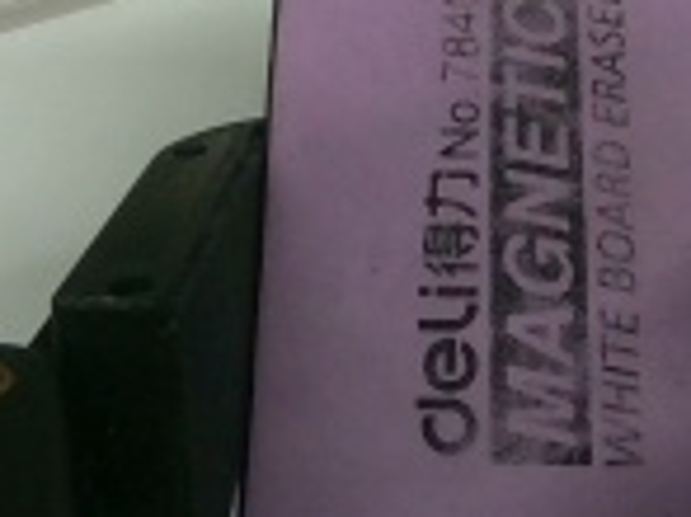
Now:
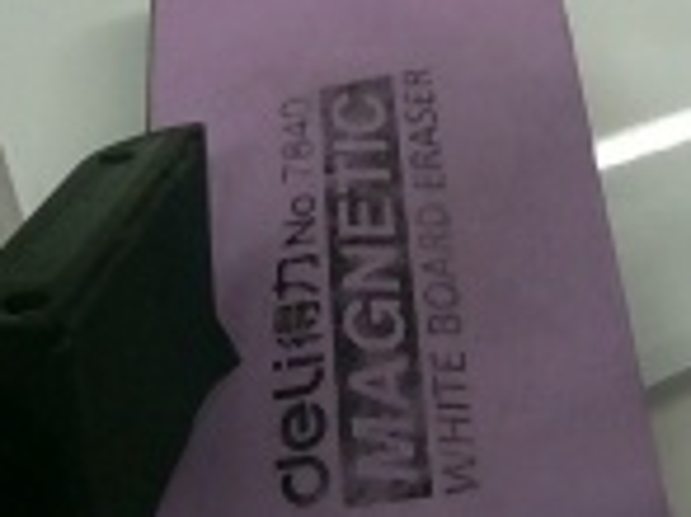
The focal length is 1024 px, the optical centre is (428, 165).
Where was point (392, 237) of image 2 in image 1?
moved
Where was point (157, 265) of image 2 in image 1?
on the gripper
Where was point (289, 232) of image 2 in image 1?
moved
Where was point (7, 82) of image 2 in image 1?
out of view
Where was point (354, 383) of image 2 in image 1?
moved
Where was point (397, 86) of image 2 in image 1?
moved
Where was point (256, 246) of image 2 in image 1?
moved
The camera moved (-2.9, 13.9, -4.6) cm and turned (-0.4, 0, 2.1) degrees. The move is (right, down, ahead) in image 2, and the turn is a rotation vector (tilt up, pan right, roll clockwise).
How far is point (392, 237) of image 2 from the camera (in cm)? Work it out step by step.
Same point in image 1: it moved, so can't triangulate
Depth by eye ≈ 10.2 cm
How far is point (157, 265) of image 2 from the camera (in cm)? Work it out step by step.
Same point in image 1: it moves with the camera, so can't triangulate
Depth by eye ≈ 8.3 cm
